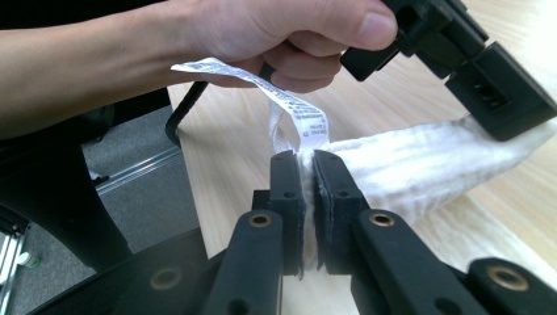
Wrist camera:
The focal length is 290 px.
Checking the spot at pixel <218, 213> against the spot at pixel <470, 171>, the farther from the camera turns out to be the spot at pixel <218, 213>.
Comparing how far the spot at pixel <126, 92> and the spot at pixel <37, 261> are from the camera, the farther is the spot at pixel <37, 261>.
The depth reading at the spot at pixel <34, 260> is 105 cm.
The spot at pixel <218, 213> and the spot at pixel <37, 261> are 124 cm apart.
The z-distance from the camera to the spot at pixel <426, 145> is 14 cm.
